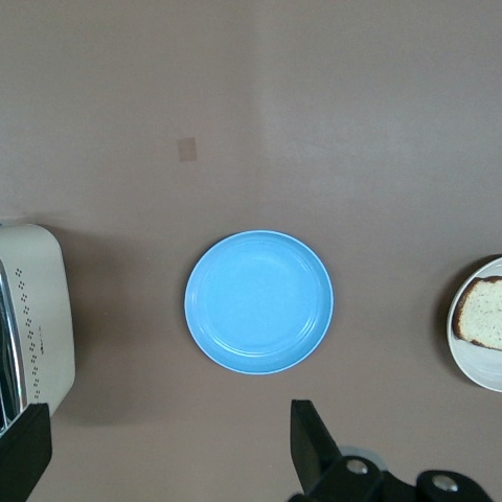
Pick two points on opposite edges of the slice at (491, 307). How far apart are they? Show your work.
True span ≈ 9.9 cm
Edges: (491, 277), (491, 347)
Span in the image = 347 − 277 = 70 px
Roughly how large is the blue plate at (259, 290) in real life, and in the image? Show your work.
True span ≈ 20.0 cm
Edges: (185, 302), (333, 302)
Span in the image = 333 − 185 = 148 px
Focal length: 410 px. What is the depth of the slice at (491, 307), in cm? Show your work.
Depth = focal length × true span ÷ span in the image = 410 × 9.9 ÷ 70 = 58.0 cm
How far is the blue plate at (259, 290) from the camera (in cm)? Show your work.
Depth = focal length × true span ÷ span in the image = 410 × 20.0 ÷ 148 = 55.4 cm
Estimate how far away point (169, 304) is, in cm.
56.6
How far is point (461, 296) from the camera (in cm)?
55.0
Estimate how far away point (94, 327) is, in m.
0.570
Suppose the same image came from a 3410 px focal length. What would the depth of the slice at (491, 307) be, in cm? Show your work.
Depth = focal length × true span ÷ span in the image = 3410 × 9.9 ÷ 70 = 482.3 cm
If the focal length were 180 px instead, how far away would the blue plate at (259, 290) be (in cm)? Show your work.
Depth = focal length × true span ÷ span in the image = 180 × 20.0 ÷ 148 = 24.3 cm
